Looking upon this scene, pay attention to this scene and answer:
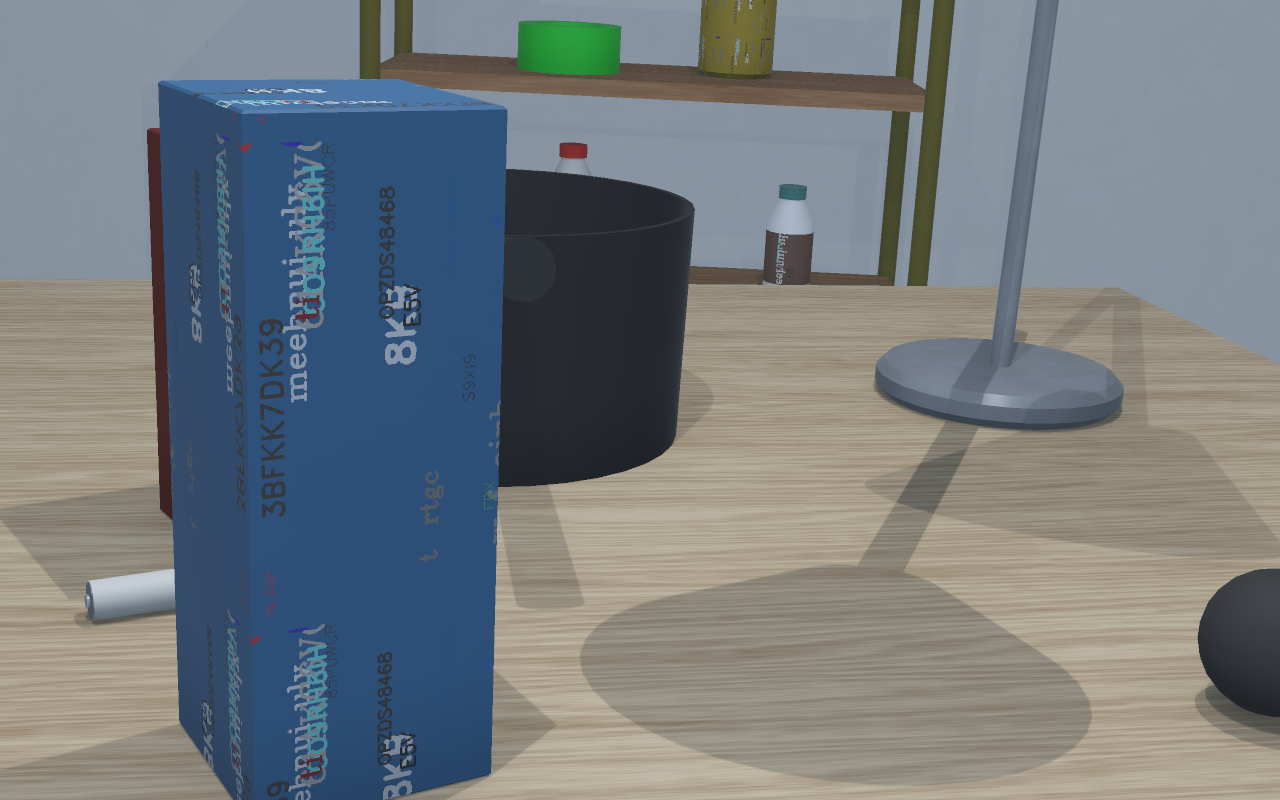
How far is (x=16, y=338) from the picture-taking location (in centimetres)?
95.0

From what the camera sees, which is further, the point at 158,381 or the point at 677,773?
the point at 158,381

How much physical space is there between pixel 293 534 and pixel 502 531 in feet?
0.834

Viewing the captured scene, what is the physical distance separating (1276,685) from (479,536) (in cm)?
26.5

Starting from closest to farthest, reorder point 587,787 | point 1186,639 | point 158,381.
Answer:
point 587,787 < point 1186,639 < point 158,381

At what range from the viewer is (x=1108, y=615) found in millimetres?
632

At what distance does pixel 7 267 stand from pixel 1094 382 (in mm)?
2870

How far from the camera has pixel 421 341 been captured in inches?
17.39

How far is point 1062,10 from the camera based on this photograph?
3.152 m

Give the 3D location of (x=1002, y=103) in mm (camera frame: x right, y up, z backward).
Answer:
(705, 576, -3202)

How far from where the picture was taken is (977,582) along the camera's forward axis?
0.659 meters

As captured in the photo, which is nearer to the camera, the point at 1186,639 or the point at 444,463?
the point at 444,463

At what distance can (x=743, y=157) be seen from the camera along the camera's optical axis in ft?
10.624

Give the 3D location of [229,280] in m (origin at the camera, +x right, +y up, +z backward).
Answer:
(-0.105, 0.031, -0.422)

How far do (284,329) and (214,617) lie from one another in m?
0.097

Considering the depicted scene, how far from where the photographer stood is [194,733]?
1.638 feet

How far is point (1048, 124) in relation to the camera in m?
3.212
